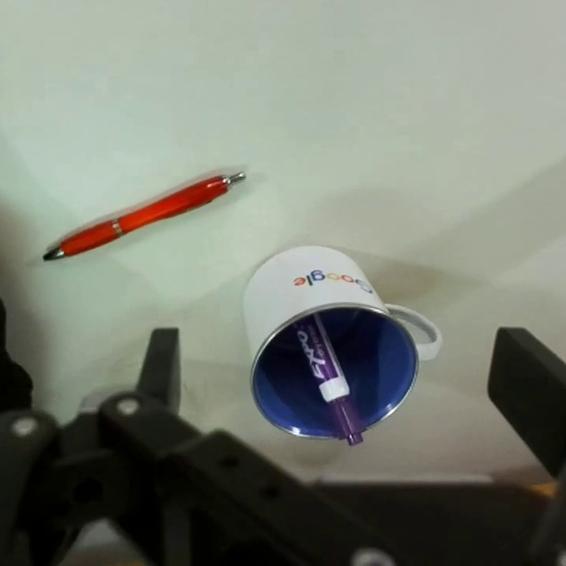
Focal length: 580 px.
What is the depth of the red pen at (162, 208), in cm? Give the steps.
Physical size ≈ 13.7 cm
Edge pixels: (43, 258), (244, 175)
Apparent size = √((244 - 43)² + (258 - 175)²) = 217 px
Distance from the camera = focal length × physical size / apparent size = 580 × 13.7 / 217 = 36.6 cm
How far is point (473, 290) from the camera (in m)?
0.414
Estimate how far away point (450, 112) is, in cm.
34.9
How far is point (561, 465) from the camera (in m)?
0.127
